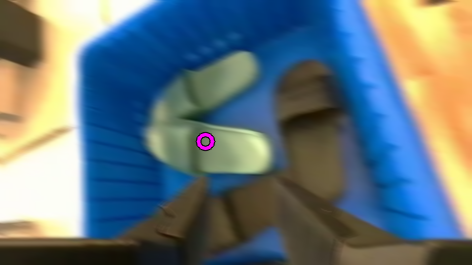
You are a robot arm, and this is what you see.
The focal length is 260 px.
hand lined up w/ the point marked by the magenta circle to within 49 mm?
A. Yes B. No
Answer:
B
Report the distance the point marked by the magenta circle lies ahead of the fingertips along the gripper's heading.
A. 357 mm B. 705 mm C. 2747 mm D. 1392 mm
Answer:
A
